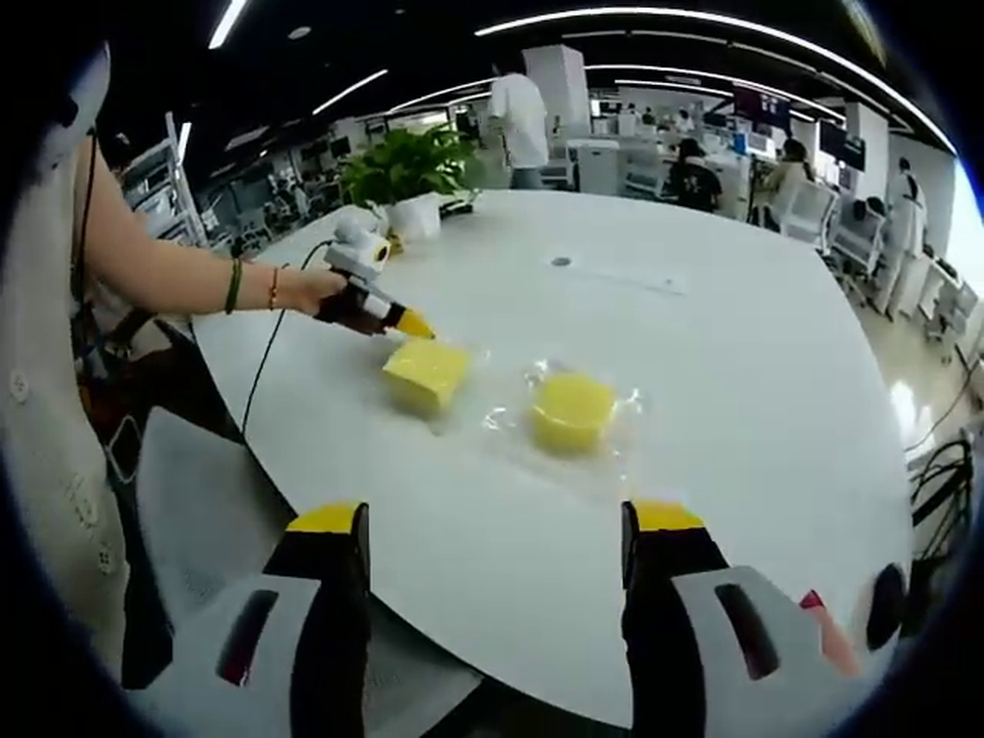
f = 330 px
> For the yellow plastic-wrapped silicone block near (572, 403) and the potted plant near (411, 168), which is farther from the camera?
The potted plant is farther.
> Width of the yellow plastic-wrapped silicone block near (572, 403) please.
Just about 7.7cm.
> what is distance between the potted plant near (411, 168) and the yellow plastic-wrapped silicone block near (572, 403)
71.6cm or so.
